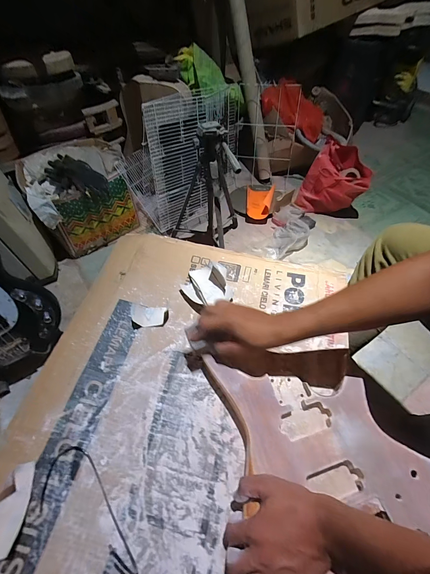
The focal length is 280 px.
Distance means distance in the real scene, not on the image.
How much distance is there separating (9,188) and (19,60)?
0.460 meters

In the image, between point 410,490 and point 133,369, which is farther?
point 133,369

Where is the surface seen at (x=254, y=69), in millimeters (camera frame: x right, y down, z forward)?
(221, -1207, 1565)

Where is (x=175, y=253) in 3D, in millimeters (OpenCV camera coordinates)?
(-91, -78, 654)

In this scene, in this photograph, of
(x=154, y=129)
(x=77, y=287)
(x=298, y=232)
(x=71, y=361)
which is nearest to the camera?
(x=71, y=361)

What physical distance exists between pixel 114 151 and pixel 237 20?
0.921 meters

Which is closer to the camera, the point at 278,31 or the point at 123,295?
the point at 123,295

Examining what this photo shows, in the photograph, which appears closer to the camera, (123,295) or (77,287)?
(123,295)

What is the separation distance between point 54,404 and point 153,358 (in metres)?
0.169

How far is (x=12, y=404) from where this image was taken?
2.856 feet

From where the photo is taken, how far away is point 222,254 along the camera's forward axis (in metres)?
0.660

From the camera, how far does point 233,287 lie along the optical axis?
0.608 meters

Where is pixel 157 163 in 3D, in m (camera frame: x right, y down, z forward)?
(-0.209, -0.451, 1.031)

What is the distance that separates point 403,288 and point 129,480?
46.7 centimetres

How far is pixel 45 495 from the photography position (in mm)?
393

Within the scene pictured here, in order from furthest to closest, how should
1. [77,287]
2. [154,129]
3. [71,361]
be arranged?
[77,287] > [154,129] > [71,361]

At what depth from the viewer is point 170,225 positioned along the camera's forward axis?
1229mm

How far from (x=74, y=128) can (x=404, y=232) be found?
1326 millimetres

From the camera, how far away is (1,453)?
0.416 meters

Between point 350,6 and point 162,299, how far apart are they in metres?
1.733

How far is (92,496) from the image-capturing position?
40.1cm

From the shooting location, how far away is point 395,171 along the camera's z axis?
62.04 inches

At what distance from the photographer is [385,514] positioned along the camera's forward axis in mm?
370
